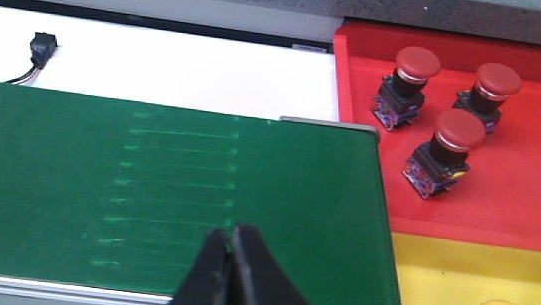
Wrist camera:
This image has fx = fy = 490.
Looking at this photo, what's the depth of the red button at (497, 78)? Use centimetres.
42.2 cm
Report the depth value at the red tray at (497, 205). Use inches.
16.8 in
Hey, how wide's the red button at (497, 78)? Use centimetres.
3.6 cm
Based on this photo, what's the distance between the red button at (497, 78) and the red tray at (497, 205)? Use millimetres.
109 mm
